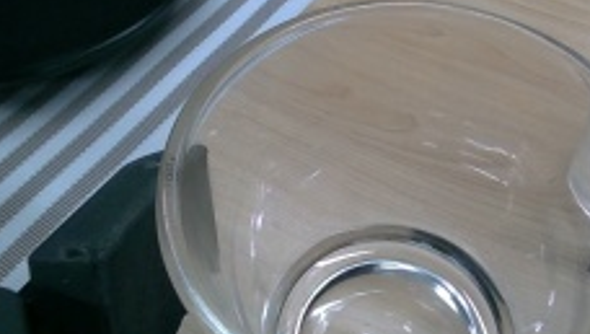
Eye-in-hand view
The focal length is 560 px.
Input: How much distance lies between the spot at pixel [583, 265] and the spot at pixel [265, 89], point to point, in centimeters? Round it.
Output: 6 centimeters
Input: what depth is the spot at pixel [500, 6] at
I need it in centimeters. Round it.
Output: 32 centimeters
Input: What is the depth value of the spot at pixel [252, 226], in centimeters? Round it.
Output: 12 centimeters
Input: Report the point-to-point distance between the spot at pixel [500, 6] and the spot at pixel [252, 226]. I need it in centimeters. Round it.
Output: 26 centimeters
Input: Report the depth value at the spot at pixel [236, 73]. I need it in centimeters. Round it.
Output: 10 centimeters
Input: Would the spot at pixel [122, 314] be more than 10 centimeters from the camera in this shot?
Output: No
